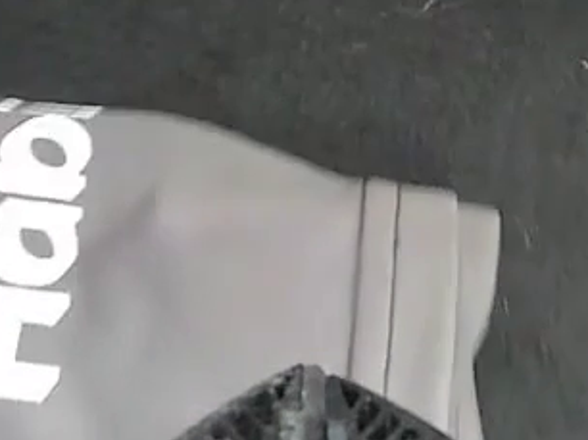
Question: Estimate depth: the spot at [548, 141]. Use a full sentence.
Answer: The spot at [548, 141] has a depth from the camera of 7.5 inches.

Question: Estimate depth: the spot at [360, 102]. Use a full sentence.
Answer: The spot at [360, 102] has a depth from the camera of 7.6 inches.

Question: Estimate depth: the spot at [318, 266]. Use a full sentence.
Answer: The spot at [318, 266] has a depth from the camera of 6.3 inches.

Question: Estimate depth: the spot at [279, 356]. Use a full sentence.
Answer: The spot at [279, 356] has a depth from the camera of 6.2 inches.

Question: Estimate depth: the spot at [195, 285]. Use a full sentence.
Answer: The spot at [195, 285] has a depth from the camera of 6.4 inches.

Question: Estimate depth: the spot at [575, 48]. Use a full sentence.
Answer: The spot at [575, 48] has a depth from the camera of 7.6 inches.

